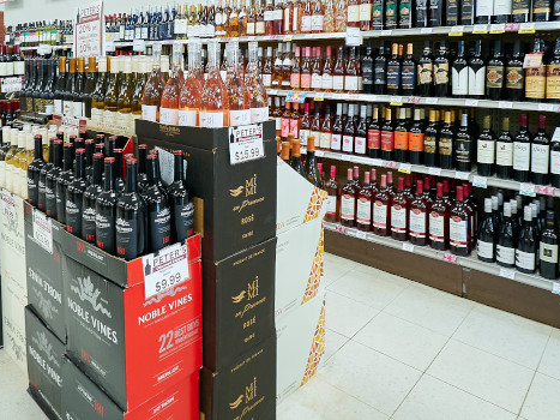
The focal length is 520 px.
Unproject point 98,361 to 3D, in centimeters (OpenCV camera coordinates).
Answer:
(-55, 46, 152)

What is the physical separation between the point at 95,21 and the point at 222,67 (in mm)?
918

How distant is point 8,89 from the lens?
13.7ft

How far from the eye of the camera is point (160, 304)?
1491 millimetres

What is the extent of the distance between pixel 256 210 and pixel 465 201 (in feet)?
6.35

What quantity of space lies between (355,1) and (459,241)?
1.70m

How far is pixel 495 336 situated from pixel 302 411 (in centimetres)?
124

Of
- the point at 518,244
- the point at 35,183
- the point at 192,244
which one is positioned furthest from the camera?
the point at 518,244

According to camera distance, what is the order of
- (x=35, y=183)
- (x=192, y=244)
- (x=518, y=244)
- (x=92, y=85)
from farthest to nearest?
1. (x=518, y=244)
2. (x=92, y=85)
3. (x=35, y=183)
4. (x=192, y=244)

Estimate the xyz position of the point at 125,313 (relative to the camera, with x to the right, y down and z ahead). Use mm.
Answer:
(-419, 281, 1373)

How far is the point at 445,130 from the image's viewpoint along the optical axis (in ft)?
10.7

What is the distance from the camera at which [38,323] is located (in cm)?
190

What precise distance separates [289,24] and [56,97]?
200 centimetres

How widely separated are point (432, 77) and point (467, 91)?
24 centimetres

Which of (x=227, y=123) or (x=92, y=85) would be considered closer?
(x=227, y=123)

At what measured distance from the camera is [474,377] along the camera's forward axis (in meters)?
2.43

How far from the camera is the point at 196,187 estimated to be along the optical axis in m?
1.56

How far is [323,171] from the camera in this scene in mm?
4296

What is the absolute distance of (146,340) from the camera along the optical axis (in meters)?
1.46

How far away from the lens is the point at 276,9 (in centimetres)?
410

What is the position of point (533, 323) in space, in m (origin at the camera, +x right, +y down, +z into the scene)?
(1.35, 0.61, 2.99)

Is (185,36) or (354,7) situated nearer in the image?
(354,7)
